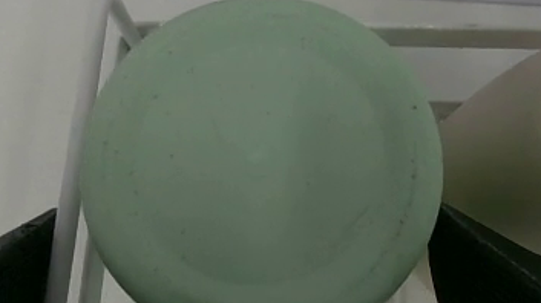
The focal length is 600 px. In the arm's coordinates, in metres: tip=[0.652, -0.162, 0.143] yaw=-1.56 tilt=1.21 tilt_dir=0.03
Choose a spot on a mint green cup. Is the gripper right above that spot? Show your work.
Mint green cup: pixel (261, 169)
Going straight down, the gripper lands at: (243, 219)
Gap right in the picture: about 0.006 m
Gap up in the picture: about -0.003 m
Picture right, in the arm's axes = (cos(yaw), sin(yaw)) = (cos(-1.56), sin(-1.56)) = (0.011, -1.000)
Picture up, in the arm's axes = (-sin(yaw), cos(yaw)) = (1.000, 0.011)
Move = gap right * picture right + gap up * picture up = 0.006 * (0.011, -1.000) + (-0.003) * (1.000, 0.011) = (-0.003, -0.006) m
New position = tip + move = (0.652, -0.162) + (-0.003, -0.006) = (0.649, -0.168) m
Length of the move = sqrt((-0.003)^2 + (-0.006)^2) = 0.007 m
Lined up (within 0.02 m)? 0.007 < 0.02, so yes
